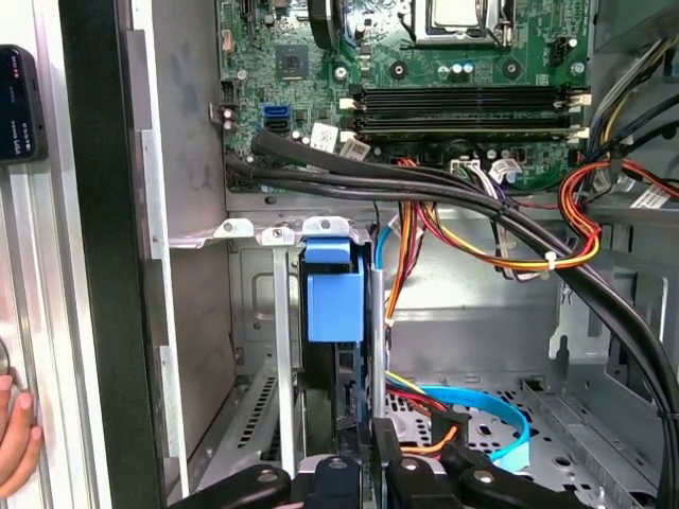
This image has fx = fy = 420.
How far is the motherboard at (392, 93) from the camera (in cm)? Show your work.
Actual span ≈ 23.4 cm
Endpoints: (223, 93), (586, 93)
Span in pixels = 586 - 223 = 363 px
Distance from the camera = focal length · actual span / span in pixels = 420 · 23.4 / 363 = 27.1 cm
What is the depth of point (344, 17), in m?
0.263
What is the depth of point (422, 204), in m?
0.234
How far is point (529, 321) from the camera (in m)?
0.318
